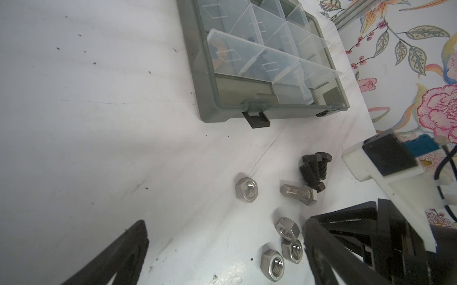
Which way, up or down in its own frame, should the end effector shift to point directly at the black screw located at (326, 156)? Down
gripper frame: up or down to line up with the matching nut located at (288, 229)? Down
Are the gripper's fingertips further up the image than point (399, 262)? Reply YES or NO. YES
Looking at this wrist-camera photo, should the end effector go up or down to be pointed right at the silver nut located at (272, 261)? Down
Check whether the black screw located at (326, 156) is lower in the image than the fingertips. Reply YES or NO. NO
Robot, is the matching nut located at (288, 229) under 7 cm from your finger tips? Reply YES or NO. NO
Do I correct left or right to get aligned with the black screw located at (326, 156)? Right
